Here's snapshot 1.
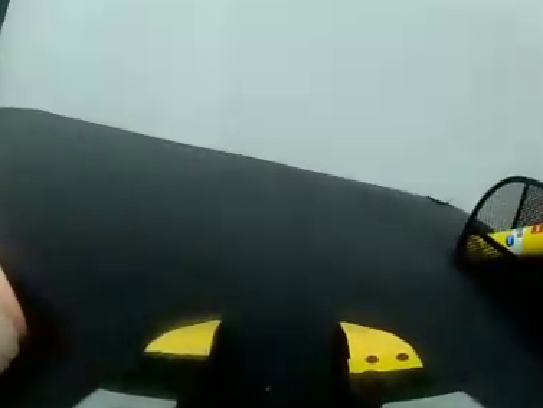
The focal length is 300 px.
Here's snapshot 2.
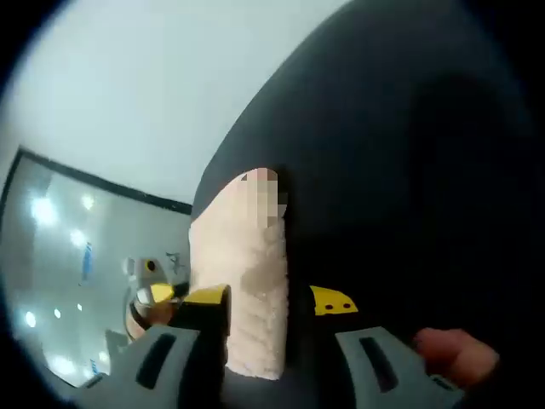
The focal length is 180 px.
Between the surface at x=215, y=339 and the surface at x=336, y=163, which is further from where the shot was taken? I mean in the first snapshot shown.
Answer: the surface at x=336, y=163
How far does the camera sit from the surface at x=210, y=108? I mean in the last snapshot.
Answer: 42.5cm
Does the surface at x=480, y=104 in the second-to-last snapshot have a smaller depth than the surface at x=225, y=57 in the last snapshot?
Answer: no
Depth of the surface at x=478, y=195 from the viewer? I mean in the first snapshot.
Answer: 49.2cm
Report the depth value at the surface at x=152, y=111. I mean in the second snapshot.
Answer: 39.4cm
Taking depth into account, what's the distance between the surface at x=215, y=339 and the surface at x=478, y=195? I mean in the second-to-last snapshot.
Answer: 58.0cm
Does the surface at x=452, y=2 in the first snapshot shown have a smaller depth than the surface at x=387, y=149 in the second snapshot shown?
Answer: no
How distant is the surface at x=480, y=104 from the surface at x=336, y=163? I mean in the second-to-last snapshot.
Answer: 30.5cm
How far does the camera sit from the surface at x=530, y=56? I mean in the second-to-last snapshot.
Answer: 38.6cm
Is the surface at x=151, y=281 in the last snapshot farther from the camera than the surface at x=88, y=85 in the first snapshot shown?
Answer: no
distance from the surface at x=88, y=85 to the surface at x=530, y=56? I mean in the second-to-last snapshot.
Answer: 96.9cm
